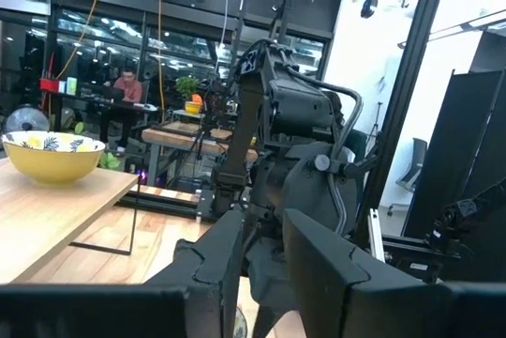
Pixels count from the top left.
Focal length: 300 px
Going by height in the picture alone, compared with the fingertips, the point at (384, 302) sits lower.
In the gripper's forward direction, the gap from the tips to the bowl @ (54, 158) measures 24.2 cm.
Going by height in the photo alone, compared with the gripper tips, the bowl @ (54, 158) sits higher.
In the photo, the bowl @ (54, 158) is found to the left of the gripper.
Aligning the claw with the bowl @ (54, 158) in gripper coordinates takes 22.6 cm left and 5.1 cm down.
